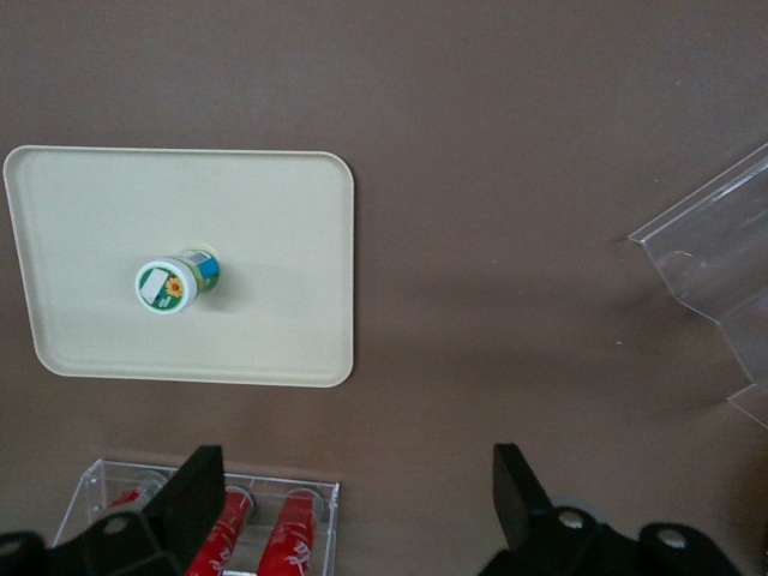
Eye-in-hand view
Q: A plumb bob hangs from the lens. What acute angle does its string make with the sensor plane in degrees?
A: 76
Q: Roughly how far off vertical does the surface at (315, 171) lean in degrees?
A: 89
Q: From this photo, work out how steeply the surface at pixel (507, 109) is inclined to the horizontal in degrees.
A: 0
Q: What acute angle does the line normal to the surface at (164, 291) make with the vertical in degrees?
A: 7
